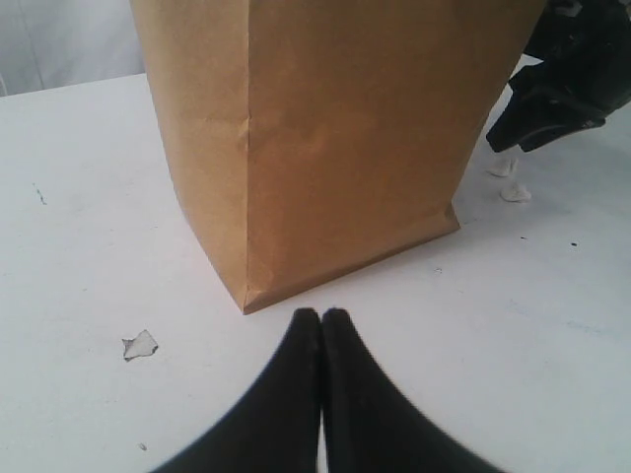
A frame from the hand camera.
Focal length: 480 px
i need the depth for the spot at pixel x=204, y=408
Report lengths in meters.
0.273 m.

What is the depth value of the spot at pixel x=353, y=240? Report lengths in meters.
0.349 m.

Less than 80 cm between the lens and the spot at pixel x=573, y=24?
Yes.

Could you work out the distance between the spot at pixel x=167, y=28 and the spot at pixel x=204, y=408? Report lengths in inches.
8.2 in.

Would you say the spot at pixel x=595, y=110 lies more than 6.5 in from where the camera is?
Yes.

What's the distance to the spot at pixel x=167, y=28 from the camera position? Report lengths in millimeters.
261 mm.

